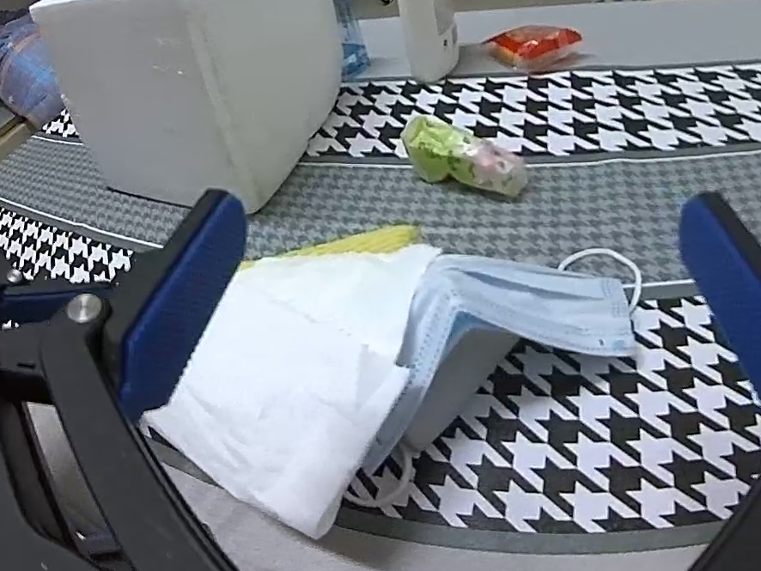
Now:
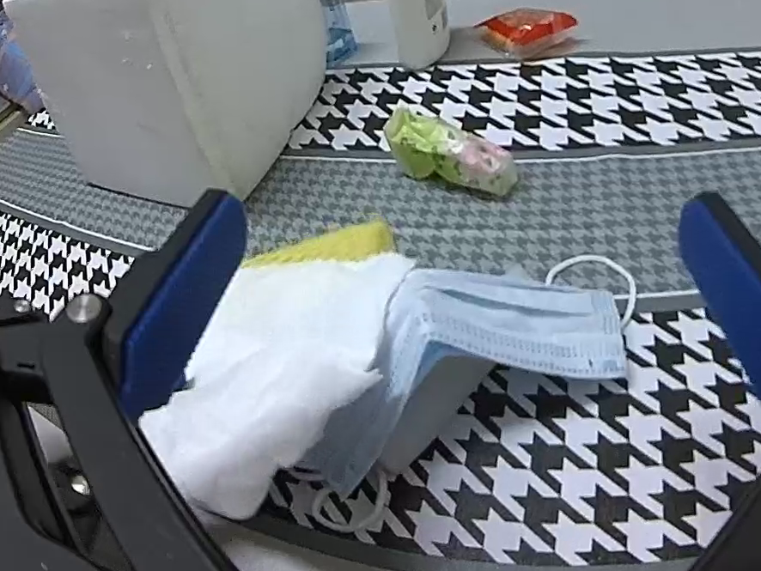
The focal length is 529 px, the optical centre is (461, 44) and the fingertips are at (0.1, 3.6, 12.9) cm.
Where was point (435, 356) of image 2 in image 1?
[463, 328]
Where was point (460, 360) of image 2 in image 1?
[485, 334]
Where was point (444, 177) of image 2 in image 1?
[458, 179]
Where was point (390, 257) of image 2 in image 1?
[418, 247]
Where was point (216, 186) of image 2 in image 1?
[220, 187]
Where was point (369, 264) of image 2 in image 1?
[399, 255]
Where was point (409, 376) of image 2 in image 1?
[439, 347]
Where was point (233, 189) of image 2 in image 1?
[251, 192]
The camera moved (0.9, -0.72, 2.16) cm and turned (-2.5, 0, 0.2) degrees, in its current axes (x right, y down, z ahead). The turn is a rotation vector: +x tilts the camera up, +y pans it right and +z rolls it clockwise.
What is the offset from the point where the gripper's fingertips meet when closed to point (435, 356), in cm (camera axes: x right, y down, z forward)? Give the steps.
In image 1: (463, 328)
Lens distortion: too large to triangulate
Depth by eye ≈ 13.8 cm
Right of the camera ≈ -0.8 cm
Down from the camera ≈ 9.3 cm
From the fingertips = (right, down, depth) - fingertips = (-0.8, 9.3, 13.8) - (0.1, 3.6, 12.9) = (-0.9, 5.7, 0.9) cm
Between the fingers? no
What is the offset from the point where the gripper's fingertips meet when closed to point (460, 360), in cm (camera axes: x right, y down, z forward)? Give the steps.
In image 1: (485, 334)
Lens distortion: too large to triangulate
Depth by eye ≈ 16.9 cm
Right of the camera ≈ 0.0 cm
Down from the camera ≈ 11.6 cm
From the fingertips = (right, down, depth) - fingertips = (0.0, 11.6, 16.9) - (0.1, 3.6, 12.9) = (-0.1, 8.0, 4.0) cm
Between the fingers? no
